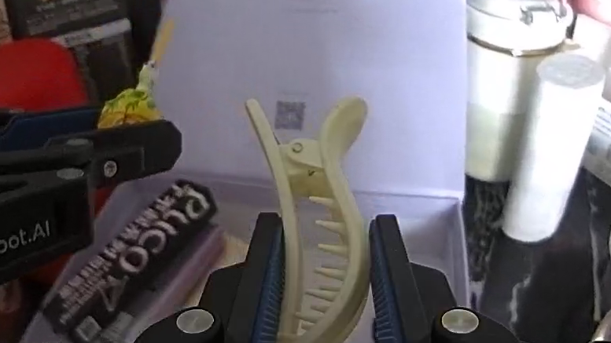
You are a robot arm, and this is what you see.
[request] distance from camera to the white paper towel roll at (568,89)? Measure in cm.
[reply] about 25 centimetres
